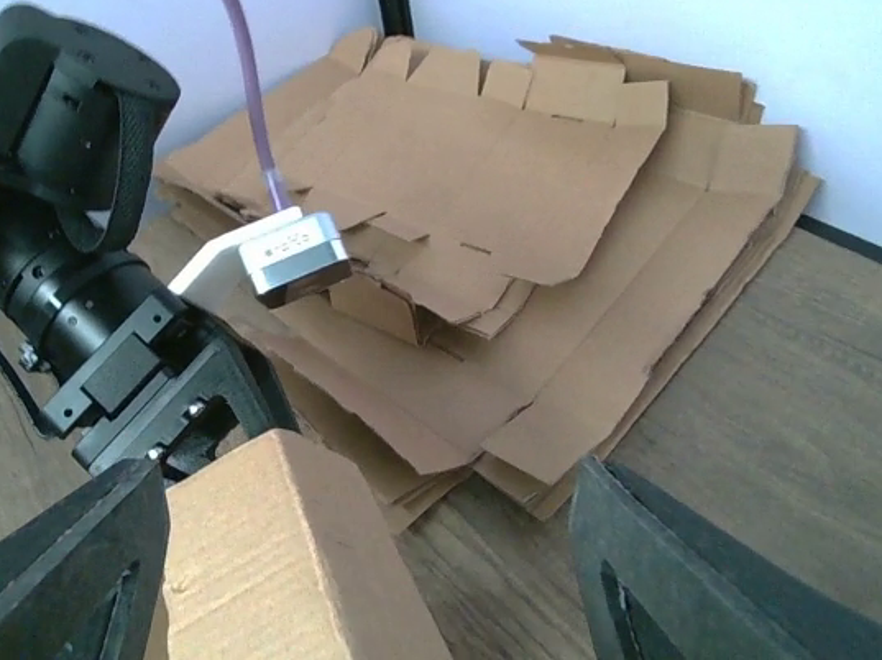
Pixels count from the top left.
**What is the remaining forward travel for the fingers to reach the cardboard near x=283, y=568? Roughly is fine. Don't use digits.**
six centimetres

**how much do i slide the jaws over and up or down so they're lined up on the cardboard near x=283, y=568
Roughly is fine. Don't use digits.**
left: two centimetres; down: eight centimetres

